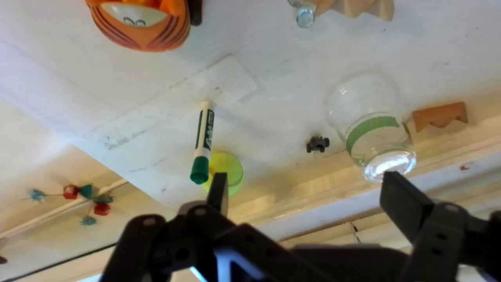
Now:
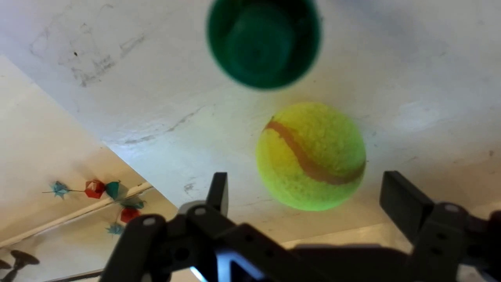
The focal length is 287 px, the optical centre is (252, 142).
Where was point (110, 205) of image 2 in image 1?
[84, 203]
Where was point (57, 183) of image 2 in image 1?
[34, 191]
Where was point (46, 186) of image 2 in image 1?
[24, 194]
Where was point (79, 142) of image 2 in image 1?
[58, 158]
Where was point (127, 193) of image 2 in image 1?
[99, 192]
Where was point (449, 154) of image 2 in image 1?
[281, 165]
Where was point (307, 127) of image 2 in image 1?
[217, 167]
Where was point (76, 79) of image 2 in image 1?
[106, 147]
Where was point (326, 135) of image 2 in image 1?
[224, 169]
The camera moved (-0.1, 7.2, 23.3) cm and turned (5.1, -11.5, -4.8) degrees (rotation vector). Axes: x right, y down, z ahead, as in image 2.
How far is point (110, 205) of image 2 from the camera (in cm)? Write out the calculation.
Same point in image 1: (84, 203)
Lens distortion: small
Without the rotation = (84, 203) rotated by (-5.1, 11.5, 4.8) degrees = (147, 212)
Parallax in x = 147 - 110 = 37 px
Pixels from centre = 147 - 252 = -105 px
Depth = (focal length * move right - pixels from centre * move ahead) / parallax = (287 * (-0.1) - (-105) * 23.3) / 37 = (-28.7 - (-2446.5)) / 37 = 2417.8 / 37 = 65.3 cm
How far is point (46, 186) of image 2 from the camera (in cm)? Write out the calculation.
Same point in image 1: (24, 194)
Lens distortion: small
Without the rotation = (24, 194) rotated by (-5.1, 11.5, 4.8) degrees = (99, 198)
Parallax in x = 99 - 46 = 53 px
Pixels from centre = 99 - 252 = -153 px
Depth = (focal length * move right - pixels from centre * move ahead) / parallax = (287 * (-0.1) - (-153) * 23.3) / 53 = (-28.7 - (-3564.9)) / 53 = 3536.2 / 53 = 66.7 cm
